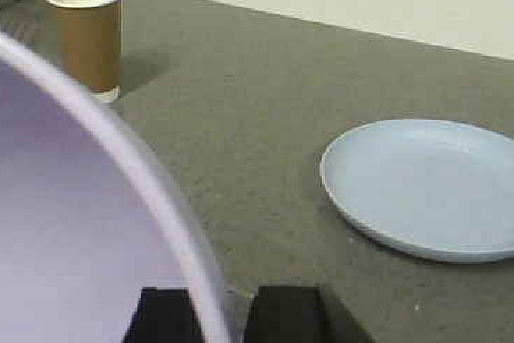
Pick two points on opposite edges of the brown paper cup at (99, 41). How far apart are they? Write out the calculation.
Actual span ≈ 7.0 cm
Opposite edges: (61, 41), (121, 42)
Apparent span = √((121 - 61)² + (42 - 41)²) = 60 px
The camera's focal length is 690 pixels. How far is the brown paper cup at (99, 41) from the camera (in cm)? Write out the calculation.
Depth = focal length · actual span / apparent span = 690 · 7.0 / 60 = 80.5 cm
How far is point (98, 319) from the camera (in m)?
0.15
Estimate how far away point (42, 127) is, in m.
0.14
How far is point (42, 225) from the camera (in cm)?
15.3
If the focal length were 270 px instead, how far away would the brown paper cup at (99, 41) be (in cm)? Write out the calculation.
Depth = focal length · actual span / apparent span = 270 · 7.0 / 60 = 31.5 cm
